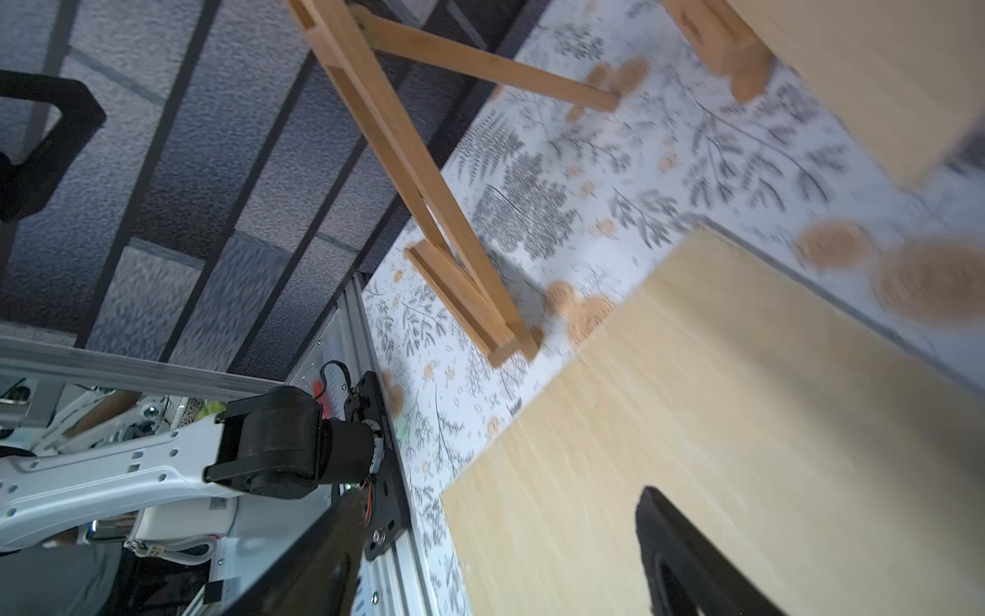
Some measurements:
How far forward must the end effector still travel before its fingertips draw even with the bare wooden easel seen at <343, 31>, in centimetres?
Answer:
14.5 cm
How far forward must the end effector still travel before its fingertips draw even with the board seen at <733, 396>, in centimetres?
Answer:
9.2 cm
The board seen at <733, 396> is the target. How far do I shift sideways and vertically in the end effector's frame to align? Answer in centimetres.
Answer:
13.2 cm to the right / 3.9 cm down
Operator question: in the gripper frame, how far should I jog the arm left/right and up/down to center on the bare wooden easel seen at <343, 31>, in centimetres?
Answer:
7.7 cm to the left / 12.7 cm up
